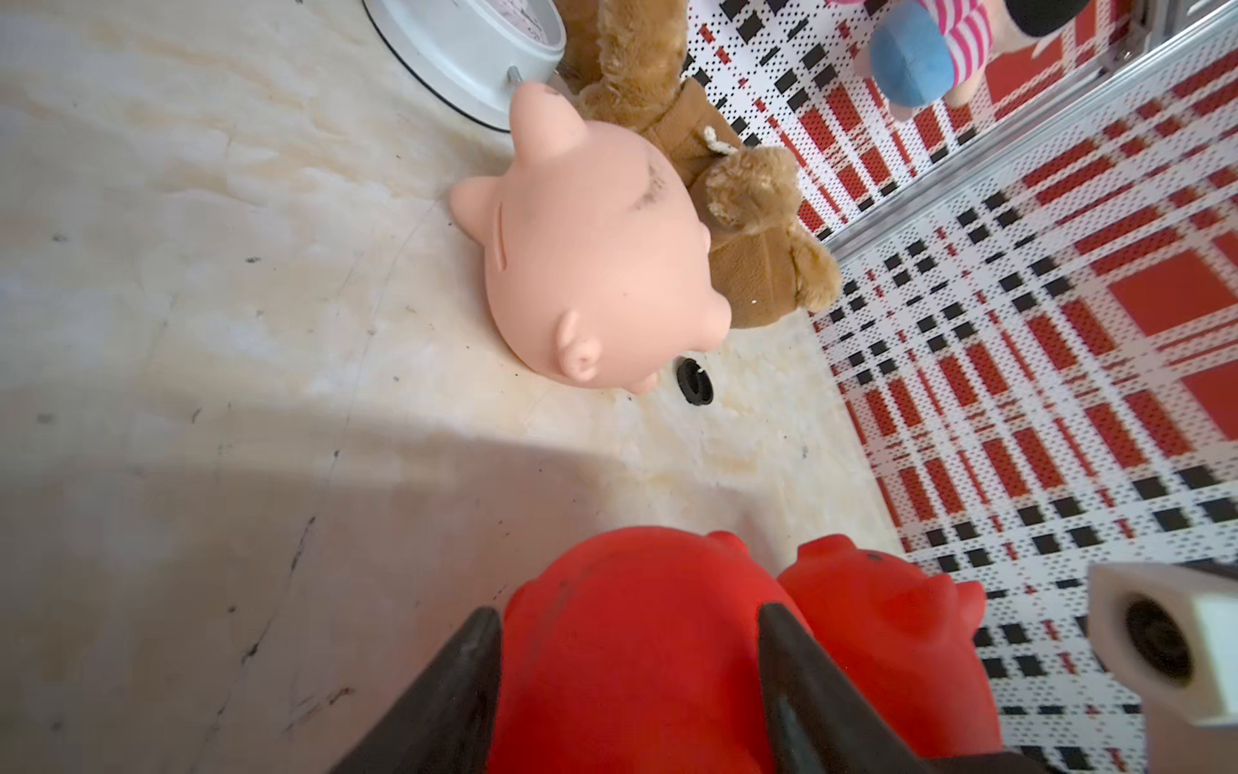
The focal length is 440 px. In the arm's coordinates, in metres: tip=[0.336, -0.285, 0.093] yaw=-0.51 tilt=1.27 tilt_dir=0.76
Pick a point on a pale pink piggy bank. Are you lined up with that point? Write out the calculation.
Pale pink piggy bank: at (603, 268)
Where the gripper would land if it went straight down: (622, 629)
Gap right in the image ≈ -0.009 m
Gap up in the image ≈ 0.113 m
Image right, in the arm's axes = (cos(yaw), sin(yaw)) = (cos(-0.51), sin(-0.51)) = (0.873, -0.488)
Image up, in the arm's axes = (-sin(yaw), cos(yaw)) = (0.488, 0.873)
Move = gap right × image right + gap up × image up = -0.009 × (0.873, -0.488) + 0.113 × (0.488, 0.873) = (0.047, 0.103) m
Goal = tip + move = (0.336, -0.285) + (0.047, 0.103) = (0.383, -0.182) m
Length of the move = √(0.047² + 0.103²) = 0.113 m
Lined up (within 0.02 m)? 0.113 ≥ 0.02, so no
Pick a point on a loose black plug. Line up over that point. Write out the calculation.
Loose black plug: at (695, 382)
Where the gripper would land if it went straight down: (622, 629)
Gap right in the image ≈ 0.143 m
Gap up in the image ≈ 0.187 m
Image right, in the arm's axes = (cos(yaw), sin(yaw)) = (cos(-0.51), sin(-0.51)) = (0.873, -0.488)
Image up, in the arm's axes = (-sin(yaw), cos(yaw)) = (0.488, 0.873)
Move = gap right × image right + gap up × image up = 0.143 × (0.873, -0.488) + 0.187 × (0.488, 0.873) = (0.216, 0.093) m
Goal = tip + move = (0.336, -0.285) + (0.216, 0.093) = (0.552, -0.192) m
Length of the move = √(0.216² + 0.093²) = 0.235 m
Lined up before the move (within 0.02 m)? 0.235 ≥ 0.02, so no
